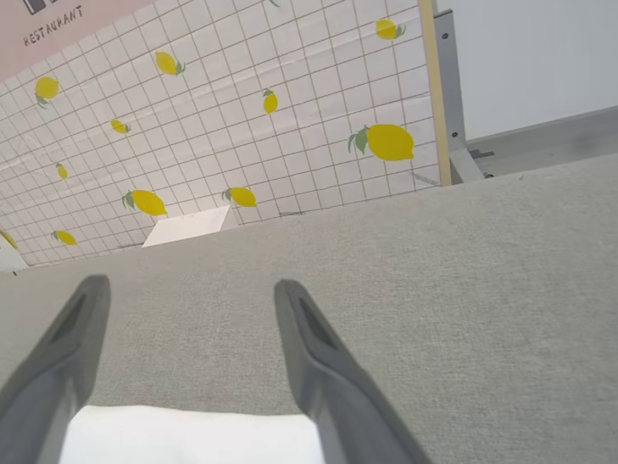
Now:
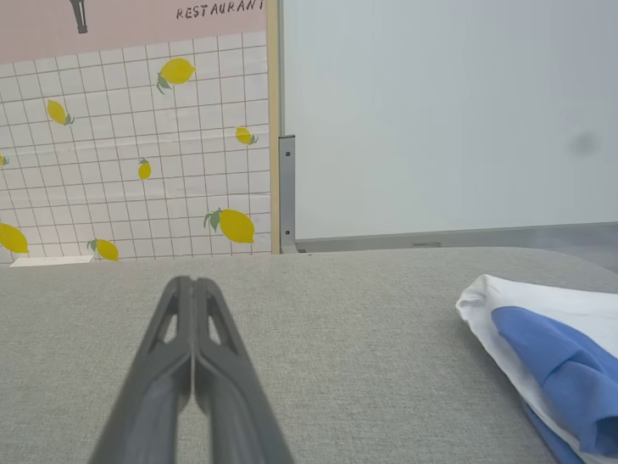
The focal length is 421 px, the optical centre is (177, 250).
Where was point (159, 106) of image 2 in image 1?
[276, 23]
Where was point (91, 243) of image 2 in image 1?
[225, 193]
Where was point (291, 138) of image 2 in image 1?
[447, 15]
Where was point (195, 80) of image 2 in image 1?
out of view
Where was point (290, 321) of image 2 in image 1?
[522, 287]
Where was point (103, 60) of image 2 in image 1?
out of view
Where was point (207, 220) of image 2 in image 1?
[351, 143]
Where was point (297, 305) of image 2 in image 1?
[528, 262]
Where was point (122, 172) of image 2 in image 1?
[246, 111]
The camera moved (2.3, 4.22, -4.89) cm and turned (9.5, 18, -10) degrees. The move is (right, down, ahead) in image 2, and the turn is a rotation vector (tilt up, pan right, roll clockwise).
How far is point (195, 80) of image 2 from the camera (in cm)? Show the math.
Match in image 1: out of view, so can't triangulate
Estimated depth ≈ 87.5 cm
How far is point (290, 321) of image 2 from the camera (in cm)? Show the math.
Match in image 1: (522, 287)
Lens distortion: small
Without the rotation = (522, 287) rotated by (-9.5, -18, 10) degrees = (335, 388)
Disparity in y = 388 − 321 = 67 px
Pixels from centre = 388 − 250 = 138 px
Depth = (focal length × move down − pixels from centre × move ahead) ÷ disparity = (421 × 4.22 − 138 × (-4.89)) ÷ 67 = (1776.62 − (-674.82)) ÷ 67 = 2451.44 ÷ 67 = 36.6 cm
